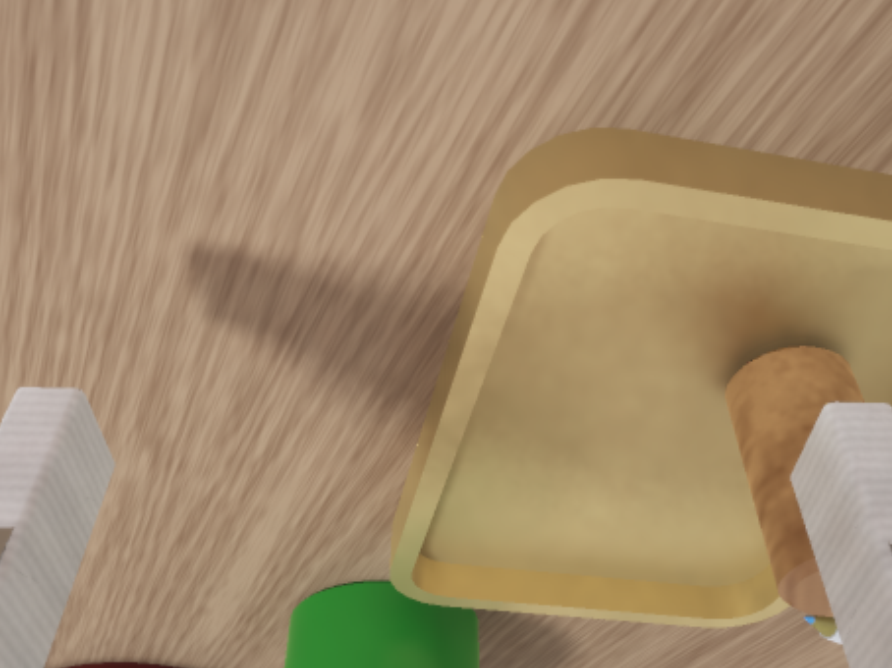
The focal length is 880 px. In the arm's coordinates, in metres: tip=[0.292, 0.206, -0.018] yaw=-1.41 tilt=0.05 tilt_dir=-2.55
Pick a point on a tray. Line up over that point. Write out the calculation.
Tray: pixel (659, 342)
Spot straight below the gripper: (451, 255)
Gap right in the picture ≈ 0.037 m
Gap up in the picture ≈ -0.019 m
Picture right, in the arm's axes = (cos(yaw), sin(yaw)) = (cos(-1.41), sin(-1.41)) = (0.160, -0.987)
Picture up, in the arm's axes = (-sin(yaw), cos(yaw)) = (0.987, 0.160)
Move = gap right × picture right + gap up × picture up = 0.037 × (0.160, -0.987) + (-0.019) × (0.987, 0.160) = (-0.013, -0.040) m
New position = tip + move = (0.292, 0.206) + (-0.013, -0.040) = (0.279, 0.166) m
Distance to move = √((-0.013)² + (-0.040)²) = 0.042 m
Lined up to begin with (within 0.02 m)? 0.042 ≥ 0.02, so no
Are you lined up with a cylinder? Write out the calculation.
Cylinder: pixel (773, 445)
Spot straight below the gripper: (451, 255)
Gap right in the picture ≈ 0.055 m
Gap up in the picture ≈ -0.023 m
Picture right, in the arm's axes = (cos(yaw), sin(yaw)) = (cos(-1.41), sin(-1.41)) = (0.160, -0.987)
Picture up, in the arm's axes = (-sin(yaw), cos(yaw)) = (0.987, 0.160)
Move = gap right × picture right + gap up × picture up = 0.055 × (0.160, -0.987) + (-0.023) × (0.987, 0.160) = (-0.014, -0.058) m
New position = tip + move = (0.292, 0.206) + (-0.014, -0.058) = (0.278, 0.148) m
Distance to move = √((-0.014)² + (-0.058)²) = 0.060 m
Lined up (within 0.02 m)? 0.060 ≥ 0.02, so no
